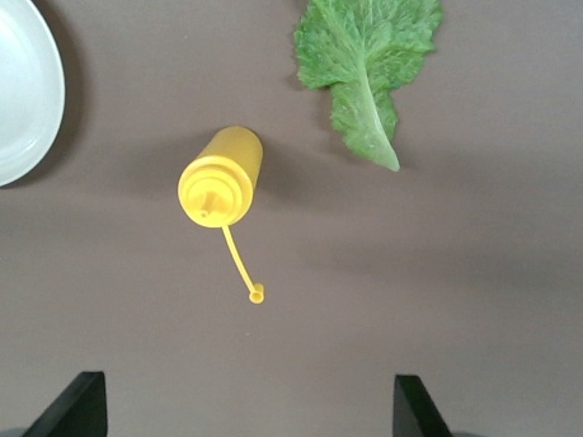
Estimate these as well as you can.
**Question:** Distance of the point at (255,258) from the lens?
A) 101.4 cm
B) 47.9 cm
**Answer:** B) 47.9 cm

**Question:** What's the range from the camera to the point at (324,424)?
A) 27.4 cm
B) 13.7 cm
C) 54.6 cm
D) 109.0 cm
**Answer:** C) 54.6 cm

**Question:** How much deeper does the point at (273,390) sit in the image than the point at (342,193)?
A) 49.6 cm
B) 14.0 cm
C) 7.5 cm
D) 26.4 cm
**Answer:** C) 7.5 cm

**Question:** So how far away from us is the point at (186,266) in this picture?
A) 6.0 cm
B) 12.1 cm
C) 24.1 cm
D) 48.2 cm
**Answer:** D) 48.2 cm

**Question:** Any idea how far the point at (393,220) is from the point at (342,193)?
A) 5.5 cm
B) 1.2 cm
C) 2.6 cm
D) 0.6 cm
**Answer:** A) 5.5 cm

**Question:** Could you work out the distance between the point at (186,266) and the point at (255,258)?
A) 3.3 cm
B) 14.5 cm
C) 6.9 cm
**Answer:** C) 6.9 cm

